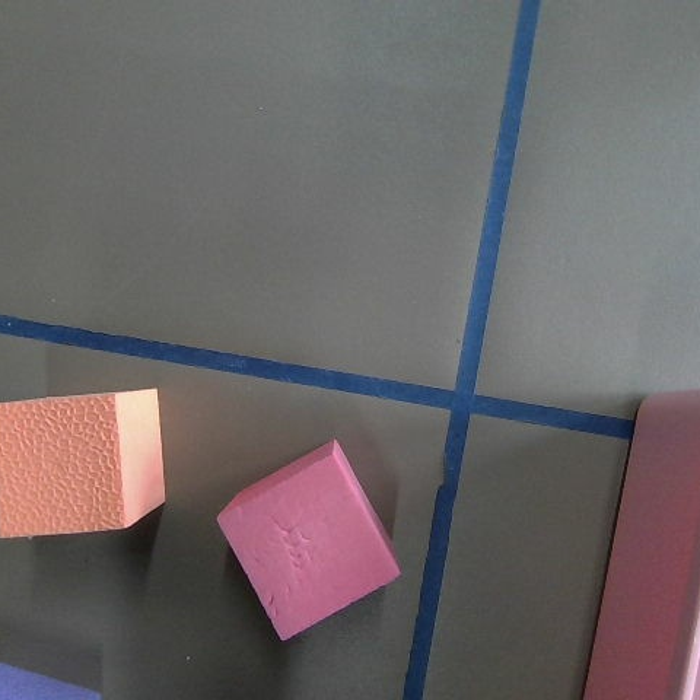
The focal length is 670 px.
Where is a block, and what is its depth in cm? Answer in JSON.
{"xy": [305, 533], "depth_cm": 29.6}
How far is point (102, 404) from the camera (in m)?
0.299
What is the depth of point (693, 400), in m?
0.285
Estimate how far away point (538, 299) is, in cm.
34.8
